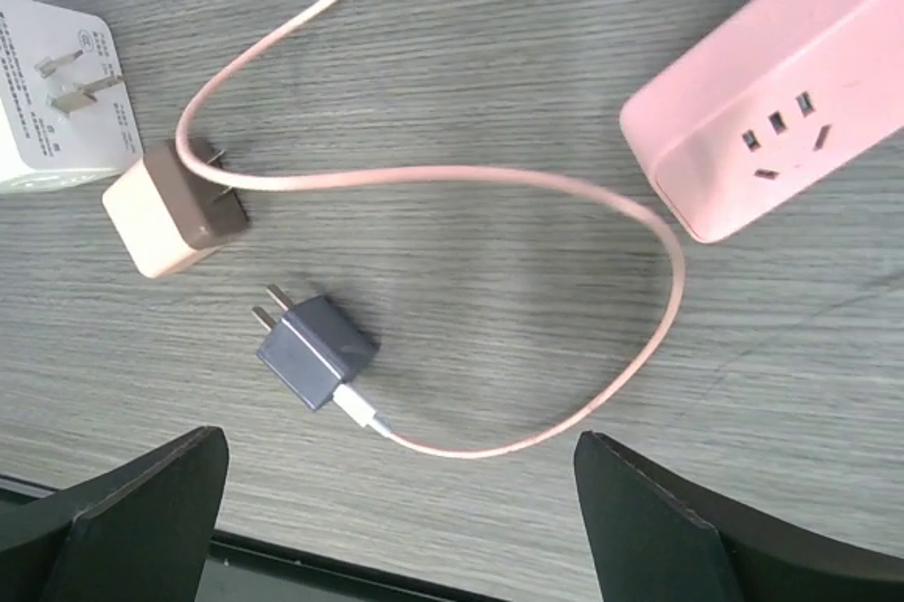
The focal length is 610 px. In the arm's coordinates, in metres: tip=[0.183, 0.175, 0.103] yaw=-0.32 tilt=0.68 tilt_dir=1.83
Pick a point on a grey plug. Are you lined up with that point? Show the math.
Grey plug: at (316, 350)
Where the gripper would land, going straight down: (500, 351)
Gap right in the picture ≈ -0.062 m
Gap up in the picture ≈ -0.001 m
Picture right, in the arm's axes = (cos(yaw), sin(yaw)) = (cos(-0.32), sin(-0.32)) = (0.949, -0.315)
Picture up, in the arm's axes = (-sin(yaw), cos(yaw)) = (0.315, 0.949)
Move = gap right * picture right + gap up * picture up = -0.062 * (0.949, -0.315) + (-0.001) * (0.315, 0.949) = (-0.059, 0.019) m
New position = tip + move = (0.183, 0.175) + (-0.059, 0.019) = (0.124, 0.194) m
Distance to move = sqrt((-0.059)^2 + 0.019^2) = 0.062 m
Lined up (within 0.02 m)? 0.062 >= 0.02, so no
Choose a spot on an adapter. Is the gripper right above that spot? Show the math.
Adapter: at (10, 97)
Where the gripper would land, going straight down: (500, 351)
Gap right in the picture ≈ -0.162 m
Gap up in the picture ≈ 0.088 m
Picture right, in the arm's axes = (cos(yaw), sin(yaw)) = (cos(-0.32), sin(-0.32)) = (0.949, -0.315)
Picture up, in the arm's axes = (-sin(yaw), cos(yaw)) = (0.315, 0.949)
Move = gap right * picture right + gap up * picture up = -0.162 * (0.949, -0.315) + 0.088 * (0.315, 0.949) = (-0.126, 0.135) m
New position = tip + move = (0.183, 0.175) + (-0.126, 0.135) = (0.057, 0.310) m
Distance to move = sqrt((-0.126)^2 + 0.135^2) = 0.185 m
Lined up (within 0.02 m)? 0.185 >= 0.02, so no
